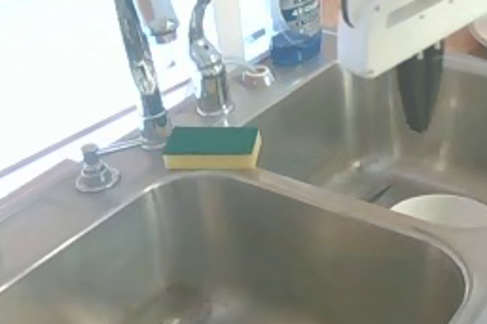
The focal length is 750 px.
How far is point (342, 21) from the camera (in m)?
0.655
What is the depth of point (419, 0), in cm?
68.3
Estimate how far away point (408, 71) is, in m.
0.734
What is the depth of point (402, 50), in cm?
68.7
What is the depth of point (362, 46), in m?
0.648
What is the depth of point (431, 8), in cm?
69.6
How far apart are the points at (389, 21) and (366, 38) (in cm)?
3.3
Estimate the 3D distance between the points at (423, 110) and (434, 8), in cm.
11.0
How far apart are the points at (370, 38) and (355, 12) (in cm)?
2.6
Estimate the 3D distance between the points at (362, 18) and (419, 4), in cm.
7.5
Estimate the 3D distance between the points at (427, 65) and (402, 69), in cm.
2.5
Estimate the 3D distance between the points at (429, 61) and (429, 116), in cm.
6.3
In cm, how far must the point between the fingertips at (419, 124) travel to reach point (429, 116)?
1.6
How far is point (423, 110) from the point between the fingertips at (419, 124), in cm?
2.6
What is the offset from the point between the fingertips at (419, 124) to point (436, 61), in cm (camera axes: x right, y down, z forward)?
1.3, -6.0, -3.9
